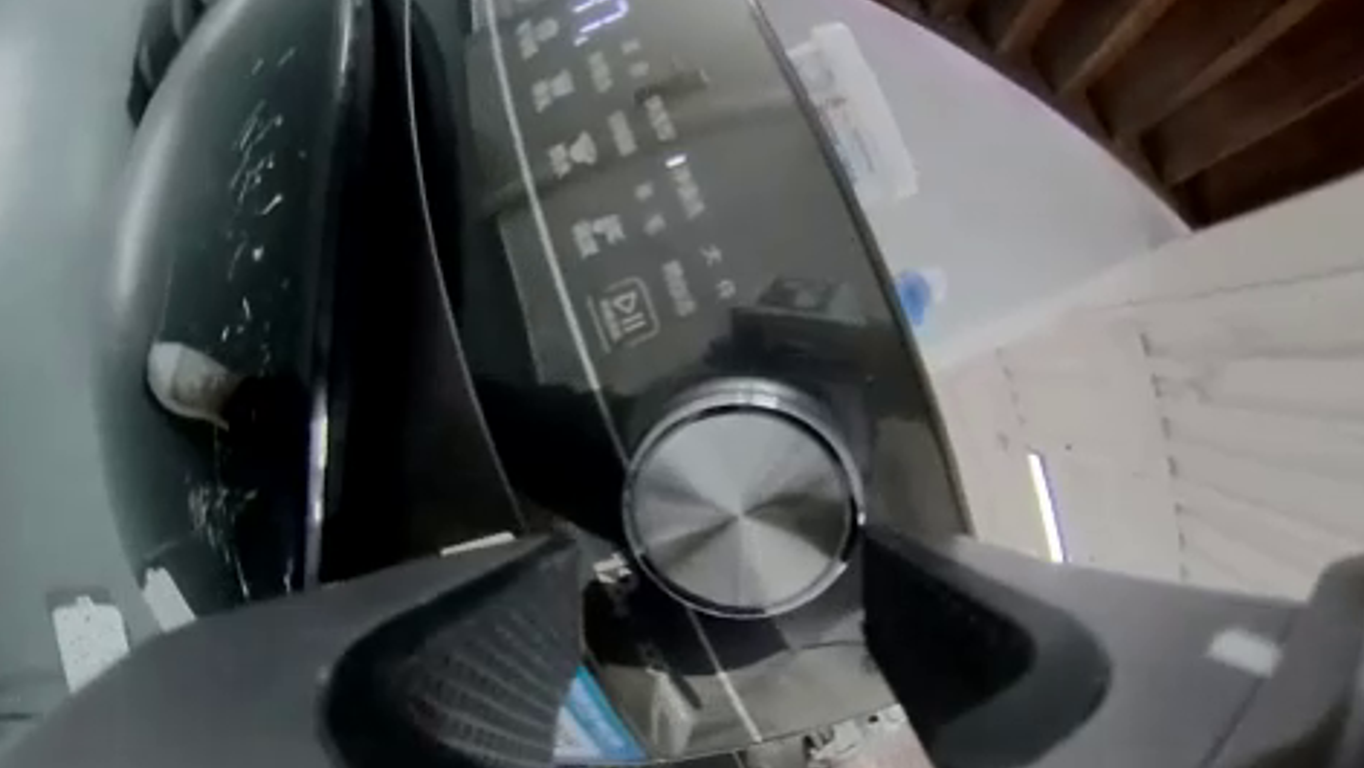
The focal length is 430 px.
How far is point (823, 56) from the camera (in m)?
0.33
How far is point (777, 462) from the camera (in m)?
0.11
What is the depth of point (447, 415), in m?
0.13
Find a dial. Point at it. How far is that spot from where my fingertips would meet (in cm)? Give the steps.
Where the fingertips would meet: at (751, 528), depth ~ 11.0 cm
Dial: at (737, 511), depth ~ 10.8 cm
Forward = object depth - fingertip depth = 10.8 - 11.0 = -0.2 cm
Right of the fingertips ~ -0.4 cm
Down from the fingertips ~ -0.6 cm
Straight-line distance = sqrt(forward**2 + right**2 + down**2) = sqrt((-0.2)**2 + (-0.4)**2 + (-0.6)**2) = 0.7 cm
